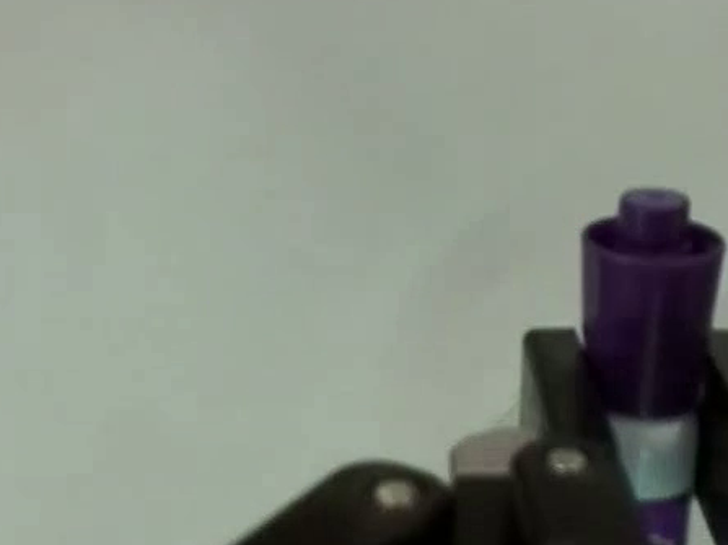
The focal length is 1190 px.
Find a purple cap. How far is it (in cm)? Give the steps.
Location: (647, 251)
Edge pixels: (653, 189), (653, 417)
Span in the image = 417 − 189 = 228 px
Physical span ≈ 3.1 cm
Depth = focal length × physical span ÷ span in the image = 1190 × 3.1 ÷ 228 = 16.2 cm
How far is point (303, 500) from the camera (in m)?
0.121
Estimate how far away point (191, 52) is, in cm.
38.4
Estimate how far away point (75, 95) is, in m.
0.376
